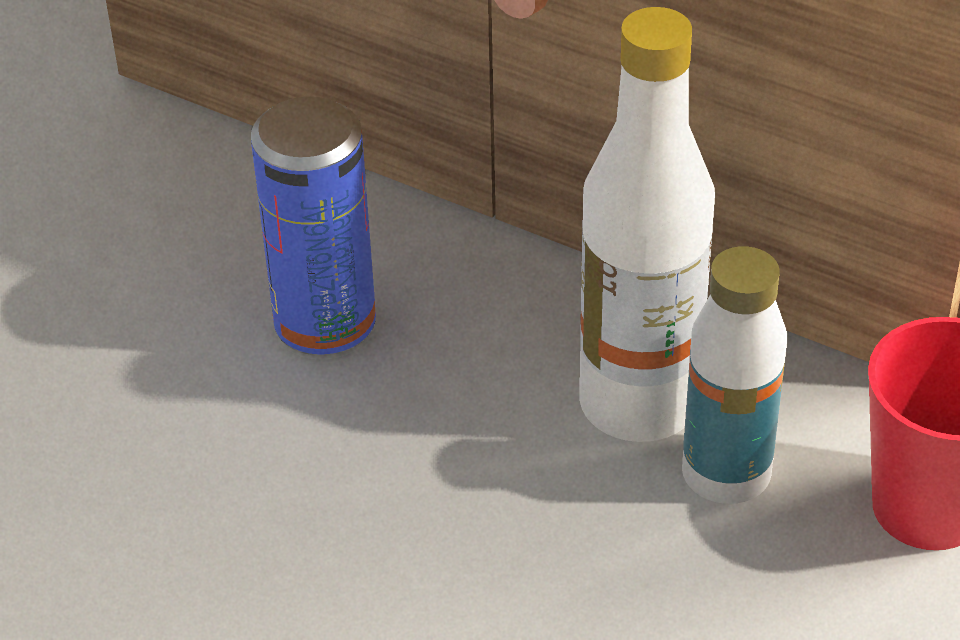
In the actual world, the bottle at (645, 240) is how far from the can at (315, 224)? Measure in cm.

17.0 cm

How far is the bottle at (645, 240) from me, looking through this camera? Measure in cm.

96.4 cm

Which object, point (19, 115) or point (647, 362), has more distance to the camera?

point (19, 115)

